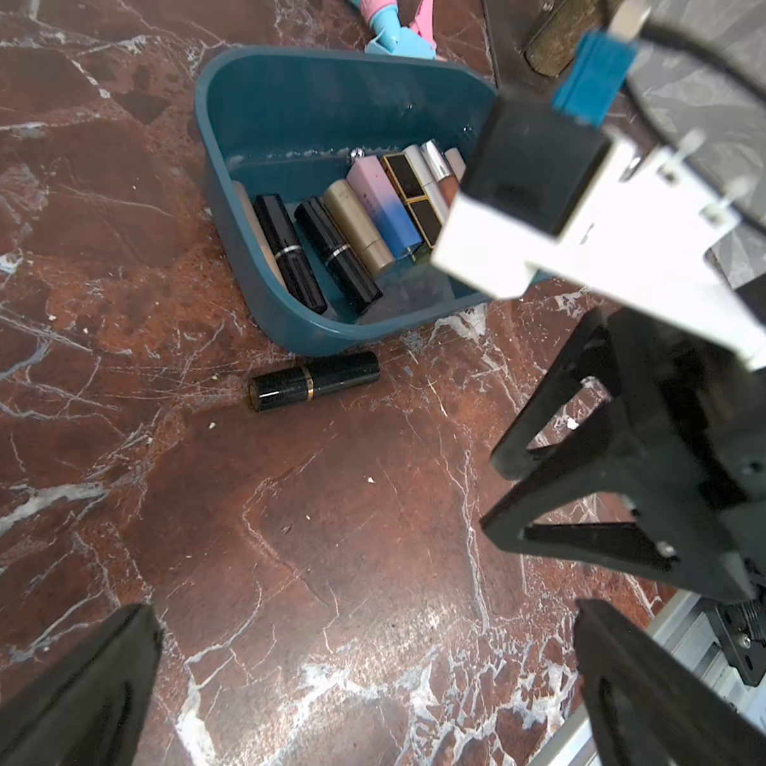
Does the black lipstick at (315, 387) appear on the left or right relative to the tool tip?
left

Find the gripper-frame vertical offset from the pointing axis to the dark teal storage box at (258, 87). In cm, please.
11.8 cm up

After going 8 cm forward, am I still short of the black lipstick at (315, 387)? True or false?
true

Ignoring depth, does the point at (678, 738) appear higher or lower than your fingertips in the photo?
lower

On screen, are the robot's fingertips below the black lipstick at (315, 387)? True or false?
true

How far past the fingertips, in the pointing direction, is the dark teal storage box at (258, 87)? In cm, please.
around 23.3 cm

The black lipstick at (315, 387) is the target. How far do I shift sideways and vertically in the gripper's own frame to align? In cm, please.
2.7 cm left, 2.7 cm down

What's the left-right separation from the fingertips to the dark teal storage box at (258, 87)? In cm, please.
6.1 cm left

